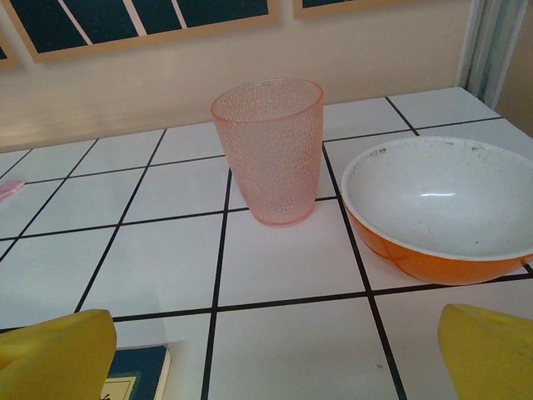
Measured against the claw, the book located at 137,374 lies left.
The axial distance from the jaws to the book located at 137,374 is five centimetres.
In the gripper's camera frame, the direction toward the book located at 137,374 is down.
